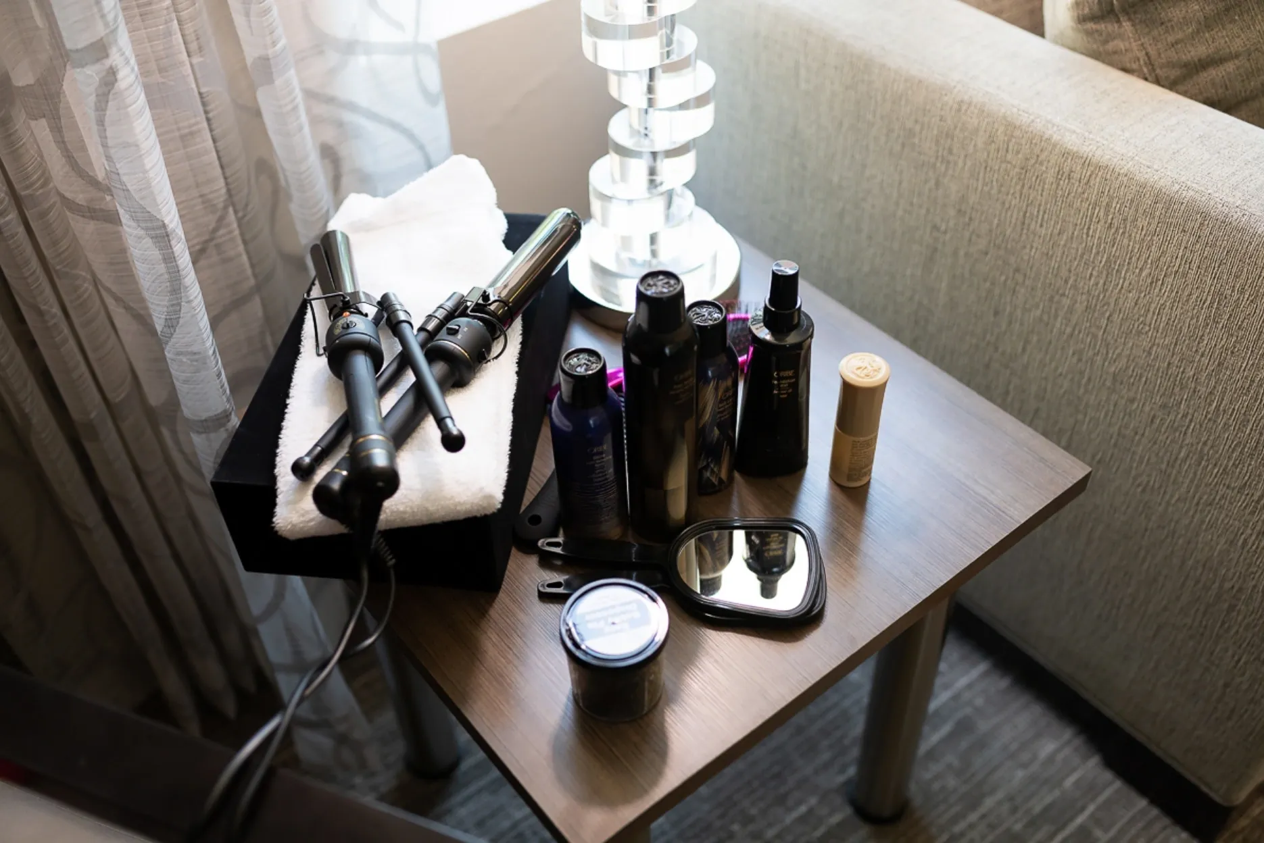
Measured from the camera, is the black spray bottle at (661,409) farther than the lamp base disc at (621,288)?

no

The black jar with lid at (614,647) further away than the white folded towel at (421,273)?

no

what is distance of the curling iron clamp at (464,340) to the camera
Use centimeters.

122.6 cm

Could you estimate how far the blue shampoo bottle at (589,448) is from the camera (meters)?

1.199 m

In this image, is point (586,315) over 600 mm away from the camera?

yes

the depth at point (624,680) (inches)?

44.1 in

